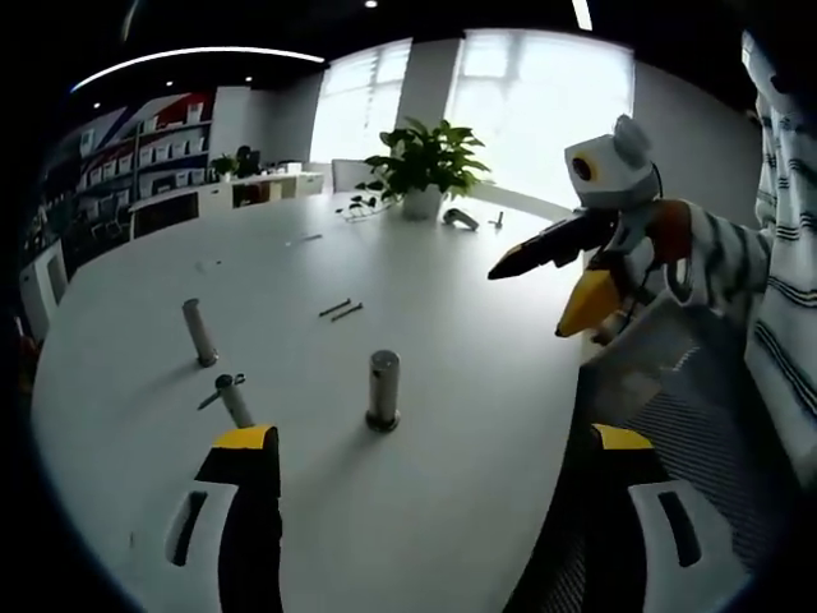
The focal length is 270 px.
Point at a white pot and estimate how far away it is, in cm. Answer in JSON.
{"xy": [421, 204], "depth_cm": 85.5}
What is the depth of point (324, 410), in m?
0.197
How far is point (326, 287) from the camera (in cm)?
37.1
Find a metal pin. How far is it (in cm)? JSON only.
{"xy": [206, 350], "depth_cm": 19.3}
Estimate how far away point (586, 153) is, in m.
0.164
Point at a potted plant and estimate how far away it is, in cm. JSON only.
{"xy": [429, 165], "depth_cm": 78.0}
